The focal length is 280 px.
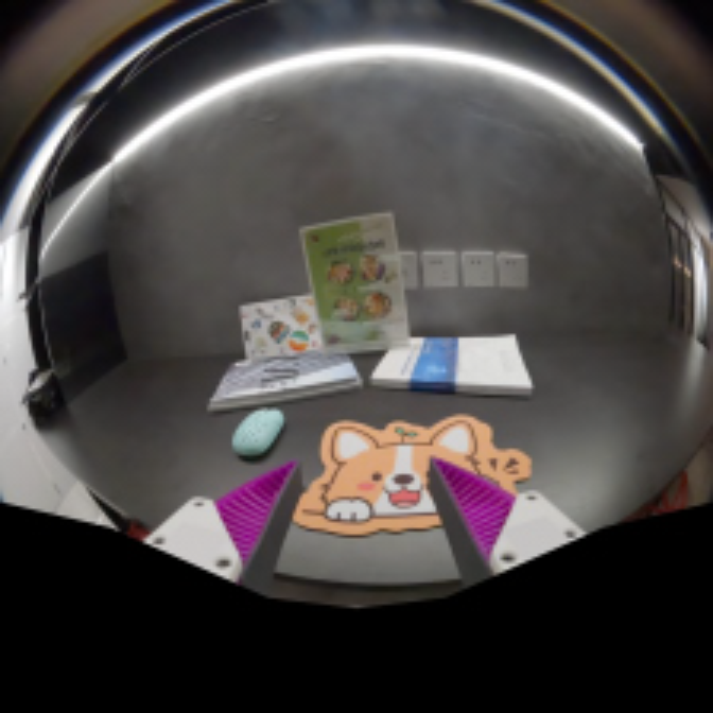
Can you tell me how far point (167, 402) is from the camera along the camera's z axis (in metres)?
0.53

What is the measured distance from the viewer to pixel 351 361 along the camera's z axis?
65.4cm

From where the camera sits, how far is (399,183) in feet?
1.92

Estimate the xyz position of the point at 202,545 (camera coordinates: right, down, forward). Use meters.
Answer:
(-0.051, 0.062, 0.063)

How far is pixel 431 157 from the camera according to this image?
0.55m

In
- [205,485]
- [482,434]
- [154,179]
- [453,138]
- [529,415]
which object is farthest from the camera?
[154,179]

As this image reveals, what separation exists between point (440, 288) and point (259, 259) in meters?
0.48

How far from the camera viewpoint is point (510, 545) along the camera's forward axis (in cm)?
6.1

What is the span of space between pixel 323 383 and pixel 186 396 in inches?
13.34

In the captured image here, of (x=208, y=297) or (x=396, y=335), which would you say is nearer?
(x=396, y=335)

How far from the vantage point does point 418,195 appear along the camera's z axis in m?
0.59

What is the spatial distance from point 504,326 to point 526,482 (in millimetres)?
526

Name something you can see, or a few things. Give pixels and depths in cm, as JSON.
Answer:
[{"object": "small pale green mouse", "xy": [259, 431], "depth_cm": 36.8}, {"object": "corgi-shaped mouse mat", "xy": [380, 466], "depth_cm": 32.0}, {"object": "smaller card", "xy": [281, 326], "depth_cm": 70.4}, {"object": "green upright card", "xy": [354, 284], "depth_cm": 61.6}, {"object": "flat booklet", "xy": [281, 383], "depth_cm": 53.8}]

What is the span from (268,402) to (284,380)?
7.0 centimetres

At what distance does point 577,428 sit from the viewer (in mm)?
308

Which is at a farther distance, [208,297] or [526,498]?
[208,297]

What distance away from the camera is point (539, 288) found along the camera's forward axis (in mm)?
628

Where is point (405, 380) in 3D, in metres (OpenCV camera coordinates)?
(0.087, 0.044, 0.493)
